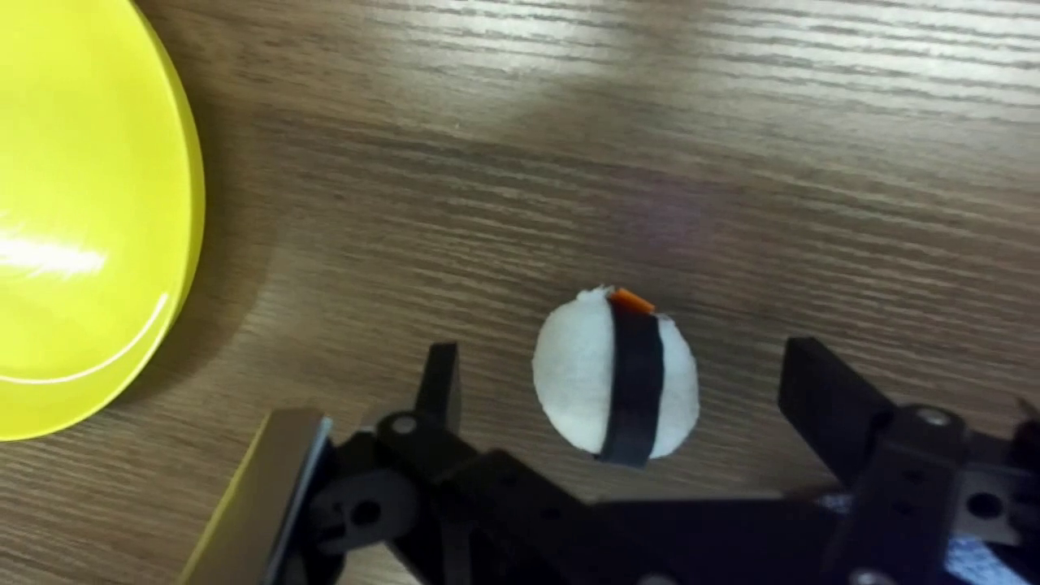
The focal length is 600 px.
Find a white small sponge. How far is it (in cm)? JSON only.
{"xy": [574, 373], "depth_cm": 15.4}
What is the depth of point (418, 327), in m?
0.194
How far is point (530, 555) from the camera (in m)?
0.078
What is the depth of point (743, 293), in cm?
17.4
